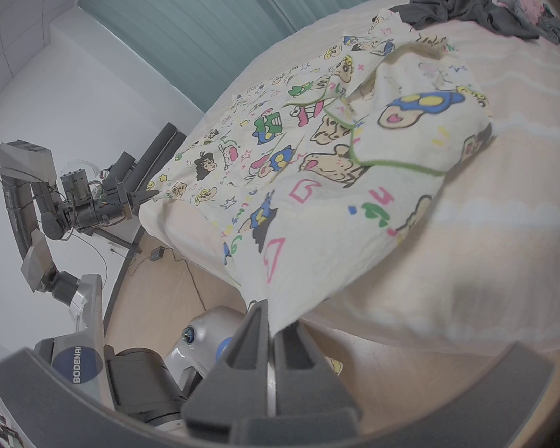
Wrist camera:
Give me the depth of point 404,340. In millimeters, please. Leave out the unit.
Answer:
95
Give me the depth of point 224,335. In millimeters, please. Leave out the unit.
Answer:
298
Give me the depth of point 136,308. In millimeters, please. Leave out the unit.
Answer:
1194
